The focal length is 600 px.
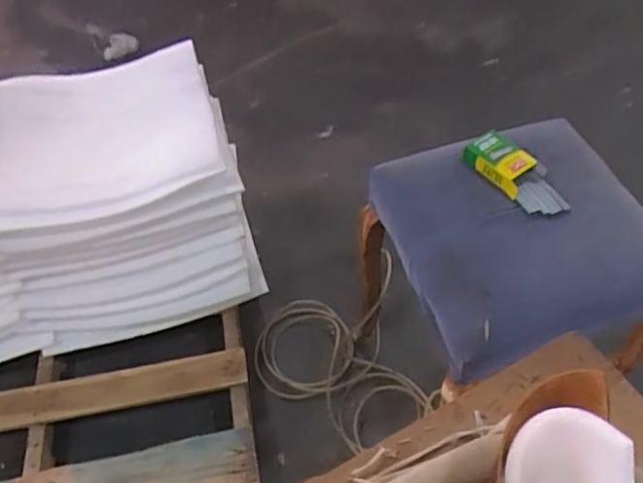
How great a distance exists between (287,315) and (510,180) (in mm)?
882

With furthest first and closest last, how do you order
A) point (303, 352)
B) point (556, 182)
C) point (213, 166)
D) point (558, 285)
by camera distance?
point (303, 352), point (213, 166), point (556, 182), point (558, 285)

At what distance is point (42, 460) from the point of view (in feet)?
4.872

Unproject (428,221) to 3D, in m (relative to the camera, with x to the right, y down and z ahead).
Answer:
(0.191, -0.036, 1.078)

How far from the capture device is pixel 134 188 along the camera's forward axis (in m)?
1.407

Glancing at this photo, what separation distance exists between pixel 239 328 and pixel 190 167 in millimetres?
504

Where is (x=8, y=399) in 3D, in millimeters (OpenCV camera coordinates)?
(-784, 396, 1507)

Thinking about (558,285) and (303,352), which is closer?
(558,285)

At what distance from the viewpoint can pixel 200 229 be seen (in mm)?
1493

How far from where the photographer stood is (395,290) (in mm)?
1753

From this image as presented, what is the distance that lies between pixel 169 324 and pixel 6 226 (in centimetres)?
49.9

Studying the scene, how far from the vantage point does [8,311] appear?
148.9 centimetres

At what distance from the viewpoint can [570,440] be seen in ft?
1.151

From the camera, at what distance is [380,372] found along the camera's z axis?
1.640 meters

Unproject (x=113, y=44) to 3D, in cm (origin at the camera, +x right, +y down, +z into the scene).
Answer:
(-87.6, -82.9, 253.5)

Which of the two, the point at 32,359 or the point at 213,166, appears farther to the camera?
the point at 32,359

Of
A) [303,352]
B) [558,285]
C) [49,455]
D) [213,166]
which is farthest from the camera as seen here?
[303,352]

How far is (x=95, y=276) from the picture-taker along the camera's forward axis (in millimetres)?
1518

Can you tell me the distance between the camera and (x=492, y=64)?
2.293m

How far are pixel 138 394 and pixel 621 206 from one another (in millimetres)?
1197

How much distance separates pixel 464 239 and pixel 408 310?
848 mm

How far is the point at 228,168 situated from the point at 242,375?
21.23 inches
